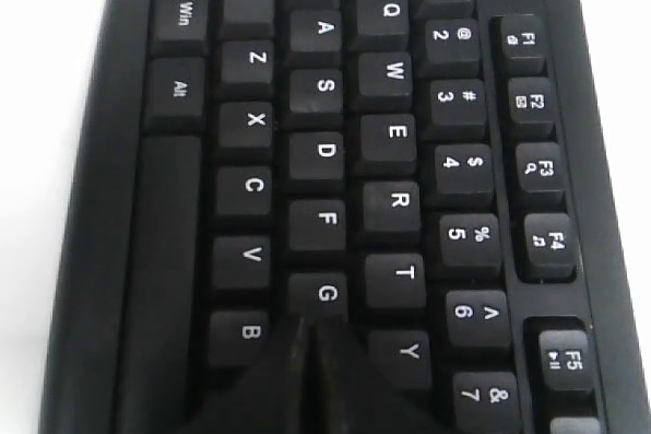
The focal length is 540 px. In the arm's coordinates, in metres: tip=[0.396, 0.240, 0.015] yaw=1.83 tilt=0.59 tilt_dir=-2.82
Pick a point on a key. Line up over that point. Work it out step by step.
Key: pixel (175, 105)
Where the gripper would land: (311, 380)
Error right in the picture ~ -0.038 m
Error up in the picture ~ 0.072 m
Picture right, in the arm's axes = (cos(yaw), sin(yaw)) = (cos(1.83), sin(1.83)) = (-0.256, 0.967)
Picture up, in the arm's axes = (-sin(yaw), cos(yaw)) = (-0.967, -0.256)
Move = error right * picture right + error up * picture up = -0.038 * (-0.256, 0.967) + 0.072 * (-0.967, -0.256) = (-0.060, -0.055) m
Target = tip + move = (0.396, 0.240) + (-0.060, -0.055) = (0.336, 0.185) m
Length of the move = sqrt((-0.060)**2 + (-0.055)**2) = 0.081 m
Lined up before the move (within 0.02 m)? 0.081 >= 0.02, so no
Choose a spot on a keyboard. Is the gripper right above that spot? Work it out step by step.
Keyboard: pixel (378, 160)
Where the gripper would land: (311, 380)
Error right in the picture ~ 0.017 m
Error up in the picture ~ 0.056 m
Picture right, in the arm's axes = (cos(yaw), sin(yaw)) = (cos(1.83), sin(1.83)) = (-0.256, 0.967)
Picture up, in the arm's axes = (-sin(yaw), cos(yaw)) = (-0.967, -0.256)
Move = error right * picture right + error up * picture up = 0.017 * (-0.256, 0.967) + 0.056 * (-0.967, -0.256) = (-0.059, 0.002) m
Target = tip + move = (0.396, 0.240) + (-0.059, 0.002) = (0.337, 0.242) m
Length of the move = sqrt((-0.059)**2 + 0.002**2) = 0.059 m
Lined up (within 0.02 m)? 0.059 >= 0.02, so no
